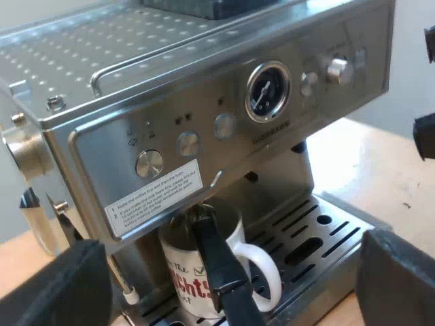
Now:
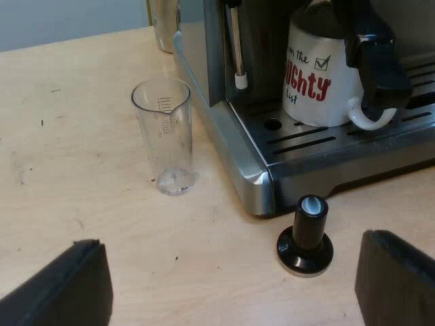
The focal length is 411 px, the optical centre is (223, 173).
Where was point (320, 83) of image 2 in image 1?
[206, 285]
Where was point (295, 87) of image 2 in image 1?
[185, 291]
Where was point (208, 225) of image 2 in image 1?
out of view
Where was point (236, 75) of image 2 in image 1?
[125, 293]
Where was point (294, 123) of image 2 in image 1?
[196, 321]
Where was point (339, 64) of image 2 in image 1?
hidden
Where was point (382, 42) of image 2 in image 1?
[237, 286]
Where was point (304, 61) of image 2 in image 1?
[184, 271]
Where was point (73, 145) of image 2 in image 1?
out of view
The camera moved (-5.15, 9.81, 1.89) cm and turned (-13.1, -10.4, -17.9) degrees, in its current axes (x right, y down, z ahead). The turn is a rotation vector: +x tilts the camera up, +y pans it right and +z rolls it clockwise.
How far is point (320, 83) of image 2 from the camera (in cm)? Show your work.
Same point in image 1: (206, 285)
Lens distortion: small
With the camera's turn undone = (206, 285) rotated by (13.1, 10.4, 17.9) degrees = (261, 191)
Shift in y = 191 - 83 = 108 px
Pixels from centre = 191 - 173 = 18 px
Depth = (focal length · move down - pixels from centre · move ahead) / shift = (411 · 9.81 - 18 · 1.89) / 108 = (4031.91 - 34.02) / 108 = 3997.89 / 108 = 37.0 cm
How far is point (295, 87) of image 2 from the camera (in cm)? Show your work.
Same point in image 1: (185, 291)
Lens distortion: small
With the camera's turn undone = (185, 291) rotated by (13.1, 10.4, 17.9) degrees = (240, 190)
Shift in y = 190 - 87 = 103 px
Pixels from centre = 190 - 173 = 17 px
Depth = (focal length · move down - pixels from centre · move ahead) / shift = (411 · 9.81 - 17 · 1.89) / 103 = (4031.91 - 32.13) / 103 = 3999.78 / 103 = 38.8 cm
